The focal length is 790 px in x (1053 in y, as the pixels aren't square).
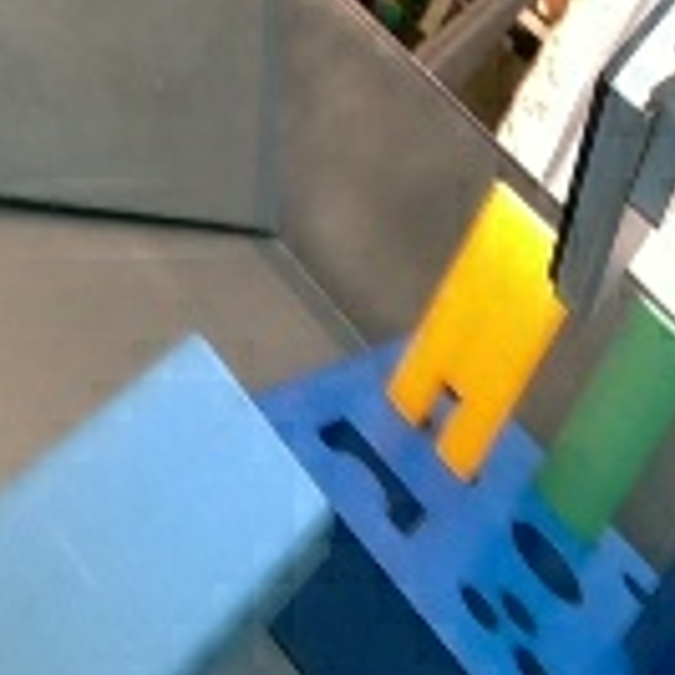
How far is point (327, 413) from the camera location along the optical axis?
35.9cm

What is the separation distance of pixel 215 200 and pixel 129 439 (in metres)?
0.40

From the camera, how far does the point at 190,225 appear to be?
1.773ft

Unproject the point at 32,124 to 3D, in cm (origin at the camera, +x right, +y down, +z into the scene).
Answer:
(-16.4, -8.6, 42.3)

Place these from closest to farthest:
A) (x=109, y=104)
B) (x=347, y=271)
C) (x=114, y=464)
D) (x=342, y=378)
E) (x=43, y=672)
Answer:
(x=43, y=672)
(x=114, y=464)
(x=342, y=378)
(x=109, y=104)
(x=347, y=271)

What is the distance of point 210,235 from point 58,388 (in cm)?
22.0

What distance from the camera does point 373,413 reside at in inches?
15.34

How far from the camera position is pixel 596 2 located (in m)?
0.58

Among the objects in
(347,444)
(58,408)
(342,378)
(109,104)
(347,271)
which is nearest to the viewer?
(58,408)

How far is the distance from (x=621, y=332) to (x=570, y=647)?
139mm

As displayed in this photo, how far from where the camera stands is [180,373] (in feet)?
0.61

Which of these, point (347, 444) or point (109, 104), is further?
point (109, 104)

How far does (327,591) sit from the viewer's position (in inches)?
12.39

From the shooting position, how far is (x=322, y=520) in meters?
0.18

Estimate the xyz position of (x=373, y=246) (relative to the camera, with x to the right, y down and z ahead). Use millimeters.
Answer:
(27, -53, 601)

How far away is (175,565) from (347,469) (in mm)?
174

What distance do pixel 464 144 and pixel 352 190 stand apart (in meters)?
0.09

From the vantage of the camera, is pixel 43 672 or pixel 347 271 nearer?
pixel 43 672

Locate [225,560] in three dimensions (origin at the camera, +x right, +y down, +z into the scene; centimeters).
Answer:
(-2.3, 3.4, 16.7)

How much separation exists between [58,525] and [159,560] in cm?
2.1

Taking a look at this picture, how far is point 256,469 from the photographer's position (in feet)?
0.58

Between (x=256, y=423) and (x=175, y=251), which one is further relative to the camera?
(x=175, y=251)

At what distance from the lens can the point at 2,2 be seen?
0.41 metres
